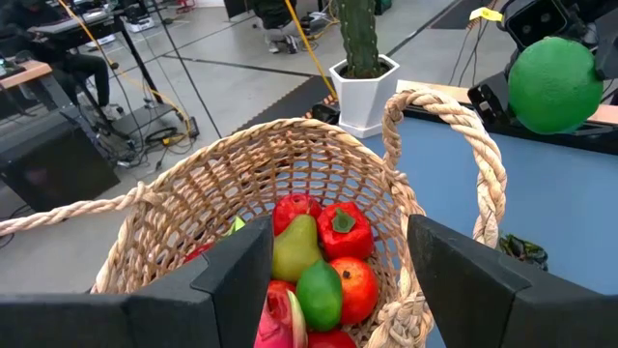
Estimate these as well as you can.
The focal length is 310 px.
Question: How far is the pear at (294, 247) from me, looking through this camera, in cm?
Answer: 38.5 centimeters.

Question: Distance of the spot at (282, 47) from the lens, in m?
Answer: 3.998 meters.

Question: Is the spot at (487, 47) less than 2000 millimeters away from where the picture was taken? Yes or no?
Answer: No.

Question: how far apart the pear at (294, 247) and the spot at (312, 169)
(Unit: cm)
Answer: 10.7 centimeters.

